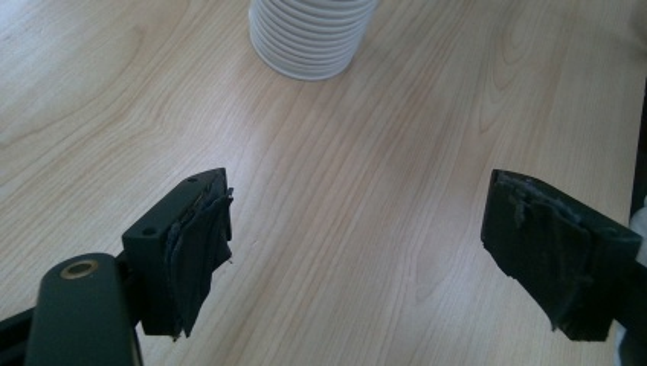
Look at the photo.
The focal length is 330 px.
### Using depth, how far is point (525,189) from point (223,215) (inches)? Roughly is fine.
approx 3in

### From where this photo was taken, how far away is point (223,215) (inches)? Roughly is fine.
Point (223,215) sits about 3in away.

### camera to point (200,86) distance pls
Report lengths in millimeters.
Depth: 197mm.

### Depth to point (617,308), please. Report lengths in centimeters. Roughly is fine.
Maybe 6cm.

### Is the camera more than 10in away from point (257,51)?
no

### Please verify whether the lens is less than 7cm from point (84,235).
no

